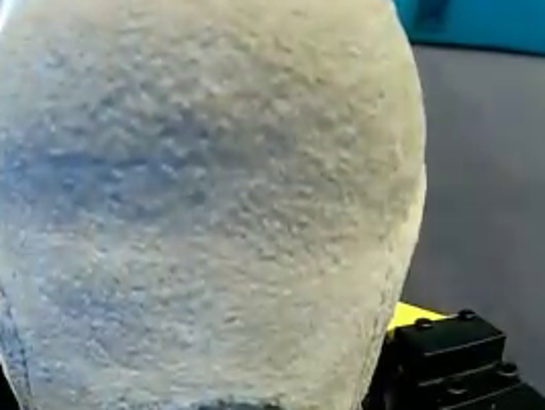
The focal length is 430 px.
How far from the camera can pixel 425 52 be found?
37.5cm

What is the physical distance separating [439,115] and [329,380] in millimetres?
253

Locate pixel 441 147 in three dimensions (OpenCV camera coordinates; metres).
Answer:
(0.103, -0.031, 0.244)

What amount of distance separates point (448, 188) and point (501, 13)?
0.988 feet

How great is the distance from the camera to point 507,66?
381 millimetres

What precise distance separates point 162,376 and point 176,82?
0.038 metres

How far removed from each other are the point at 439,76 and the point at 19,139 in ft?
1.143

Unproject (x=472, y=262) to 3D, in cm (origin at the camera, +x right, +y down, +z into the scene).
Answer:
(8.9, 2.8, 17.6)

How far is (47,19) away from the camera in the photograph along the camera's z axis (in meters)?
0.042

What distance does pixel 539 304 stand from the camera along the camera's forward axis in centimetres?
16.0

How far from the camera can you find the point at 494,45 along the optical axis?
16.26 inches

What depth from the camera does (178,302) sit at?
53 mm

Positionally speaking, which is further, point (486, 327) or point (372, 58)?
point (486, 327)

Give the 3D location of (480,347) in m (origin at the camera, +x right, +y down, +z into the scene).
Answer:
(0.042, 0.029, 0.076)

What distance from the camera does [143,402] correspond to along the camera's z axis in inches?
2.13

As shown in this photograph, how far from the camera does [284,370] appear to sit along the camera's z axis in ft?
0.192

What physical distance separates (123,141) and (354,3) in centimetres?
3.3

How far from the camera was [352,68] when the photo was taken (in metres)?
0.050

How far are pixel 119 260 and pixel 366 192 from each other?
0.108 ft

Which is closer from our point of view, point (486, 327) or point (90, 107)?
point (90, 107)
